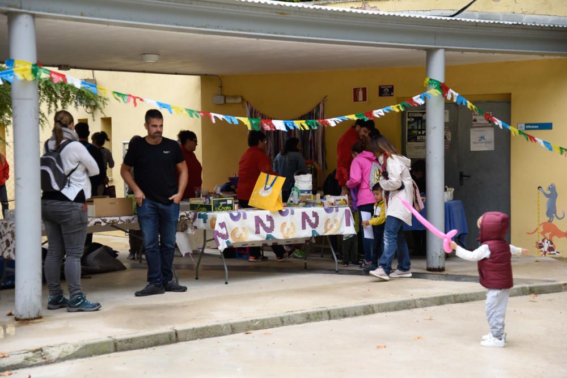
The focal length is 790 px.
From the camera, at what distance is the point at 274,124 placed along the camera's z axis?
9461mm

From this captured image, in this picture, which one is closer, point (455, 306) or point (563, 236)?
point (455, 306)

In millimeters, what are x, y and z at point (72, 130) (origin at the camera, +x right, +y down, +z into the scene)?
(-2171, -600, 8141)

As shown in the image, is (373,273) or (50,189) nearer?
(50,189)

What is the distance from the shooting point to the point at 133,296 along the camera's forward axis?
9164 millimetres

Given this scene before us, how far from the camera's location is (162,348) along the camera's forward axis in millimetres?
7000

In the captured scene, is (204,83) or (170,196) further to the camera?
(204,83)

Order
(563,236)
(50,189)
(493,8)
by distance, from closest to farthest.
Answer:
(50,189) < (563,236) < (493,8)

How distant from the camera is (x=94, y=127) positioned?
731 inches

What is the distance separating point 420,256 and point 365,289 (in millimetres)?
3584

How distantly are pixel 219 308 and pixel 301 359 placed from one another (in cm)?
201

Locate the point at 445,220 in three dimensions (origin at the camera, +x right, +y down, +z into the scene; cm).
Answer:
(239, 46, 1166)

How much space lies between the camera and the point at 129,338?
6945mm

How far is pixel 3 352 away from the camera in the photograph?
6.46m

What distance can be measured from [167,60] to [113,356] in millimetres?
6311

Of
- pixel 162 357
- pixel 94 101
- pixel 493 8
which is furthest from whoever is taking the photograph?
pixel 94 101

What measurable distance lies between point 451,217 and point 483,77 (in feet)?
8.42

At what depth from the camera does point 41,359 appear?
21.3ft

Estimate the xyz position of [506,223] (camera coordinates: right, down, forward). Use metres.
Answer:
(1.95, 0.30, 6.93)

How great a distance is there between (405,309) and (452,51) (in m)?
4.11

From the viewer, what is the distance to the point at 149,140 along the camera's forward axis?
9023 millimetres

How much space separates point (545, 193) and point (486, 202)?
975 millimetres

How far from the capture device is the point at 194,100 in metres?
15.0
